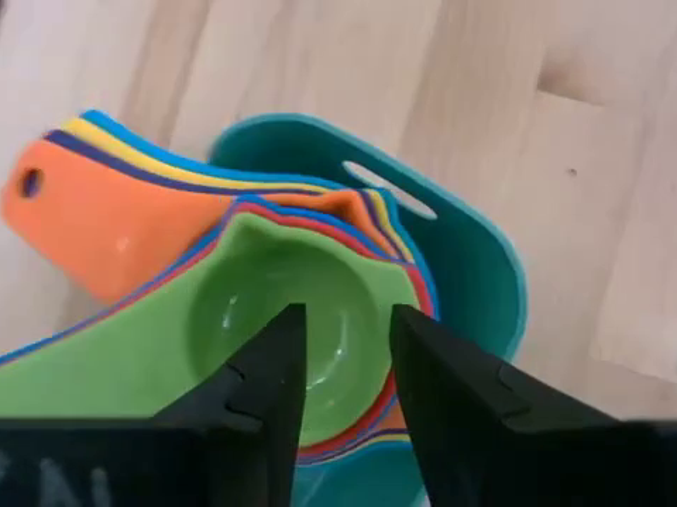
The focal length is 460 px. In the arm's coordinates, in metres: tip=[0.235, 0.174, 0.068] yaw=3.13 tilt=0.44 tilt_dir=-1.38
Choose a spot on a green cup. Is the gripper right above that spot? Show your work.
Green cup: pixel (215, 302)
Spot straight below the gripper: (352, 321)
Error right in the picture ~ -0.038 m
Error up in the picture ~ 0.006 m
Picture right, in the arm's axes = (cos(yaw), sin(yaw)) = (cos(3.13), sin(3.13)) = (-1.000, 0.012)
Picture up, in the arm's axes = (-sin(yaw), cos(yaw)) = (-0.012, -1.000)
Move = error right * picture right + error up * picture up = -0.038 * (-1.000, 0.012) + 0.006 * (-0.012, -1.000) = (0.038, -0.006) m
New position = tip + move = (0.235, 0.174) + (0.038, -0.006) = (0.273, 0.168) m
Distance to move = sqrt(0.038**2 + (-0.006)**2) = 0.038 m
Lined up (within 0.02 m)? 0.038 >= 0.02, so no
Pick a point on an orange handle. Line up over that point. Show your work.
Orange handle: pixel (88, 211)
Spot straight below the gripper: (352, 321)
Error right in the picture ~ -0.080 m
Error up in the picture ~ 0.032 m
Picture right, in the arm's axes = (cos(yaw), sin(yaw)) = (cos(3.13), sin(3.13)) = (-1.000, 0.012)
Picture up, in the arm's axes = (-sin(yaw), cos(yaw)) = (-0.012, -1.000)
Move = error right * picture right + error up * picture up = -0.080 * (-1.000, 0.012) + 0.032 * (-0.012, -1.000) = (0.080, -0.033) m
New position = tip + move = (0.235, 0.174) + (0.080, -0.033) = (0.315, 0.141) m
Distance to move = sqrt(0.080**2 + (-0.033)**2) = 0.087 m
Lined up before moving (within 0.02 m)? 0.087 >= 0.02, so no
